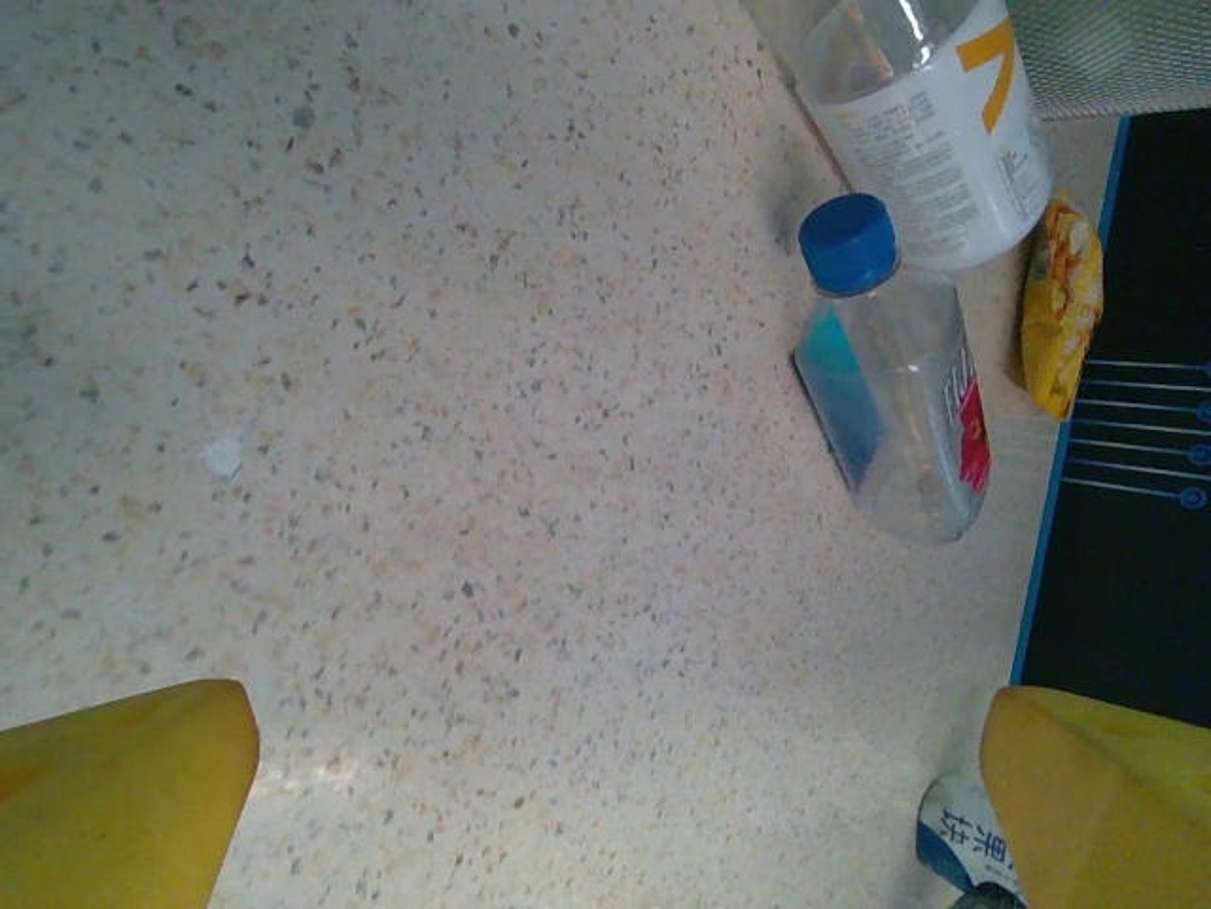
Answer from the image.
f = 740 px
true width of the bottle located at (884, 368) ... 61 mm
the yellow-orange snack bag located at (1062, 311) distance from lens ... 470 mm
